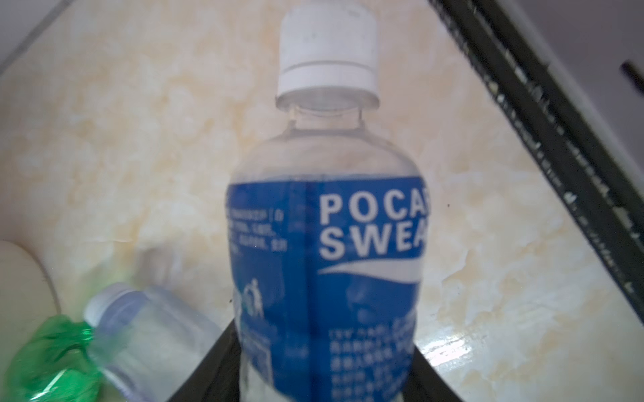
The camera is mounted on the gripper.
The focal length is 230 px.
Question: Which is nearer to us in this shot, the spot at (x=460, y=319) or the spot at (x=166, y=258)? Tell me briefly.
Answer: The spot at (x=460, y=319) is in front.

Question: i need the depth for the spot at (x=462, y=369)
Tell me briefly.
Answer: Its depth is about 14.6 centimeters.

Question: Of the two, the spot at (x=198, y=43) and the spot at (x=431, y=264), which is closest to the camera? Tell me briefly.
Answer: Looks like the spot at (x=431, y=264).

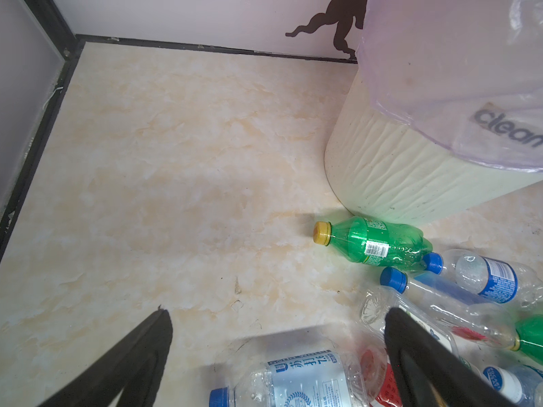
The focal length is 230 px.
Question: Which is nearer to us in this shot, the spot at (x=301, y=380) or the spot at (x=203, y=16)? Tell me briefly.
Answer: The spot at (x=301, y=380) is in front.

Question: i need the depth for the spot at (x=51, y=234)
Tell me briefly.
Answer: Its depth is about 30.8 centimeters.

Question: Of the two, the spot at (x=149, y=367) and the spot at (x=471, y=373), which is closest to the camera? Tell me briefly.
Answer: Looks like the spot at (x=471, y=373).

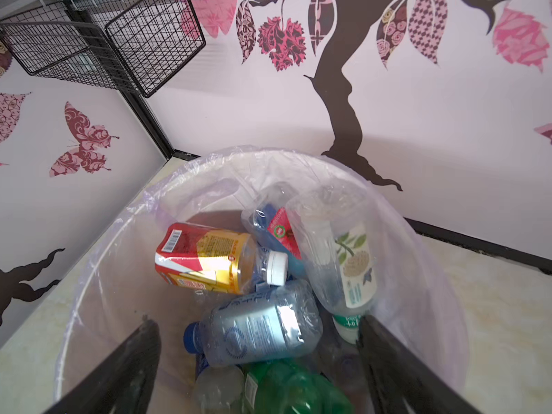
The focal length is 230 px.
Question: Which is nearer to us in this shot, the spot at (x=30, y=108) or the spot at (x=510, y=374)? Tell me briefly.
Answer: The spot at (x=510, y=374) is in front.

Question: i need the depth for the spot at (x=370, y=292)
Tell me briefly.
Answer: Its depth is about 20.3 centimeters.

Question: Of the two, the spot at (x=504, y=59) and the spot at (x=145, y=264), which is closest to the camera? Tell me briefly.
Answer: Looks like the spot at (x=145, y=264).

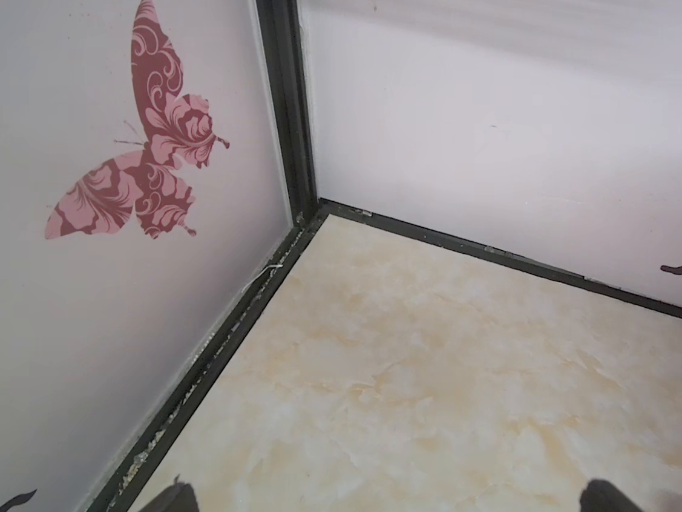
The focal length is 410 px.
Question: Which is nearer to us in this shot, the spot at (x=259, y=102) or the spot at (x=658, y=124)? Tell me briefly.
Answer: The spot at (x=658, y=124) is in front.

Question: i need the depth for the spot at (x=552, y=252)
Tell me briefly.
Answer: Its depth is about 48.7 centimeters.

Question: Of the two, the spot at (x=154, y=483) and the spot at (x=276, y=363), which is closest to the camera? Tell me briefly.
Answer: Looks like the spot at (x=154, y=483).

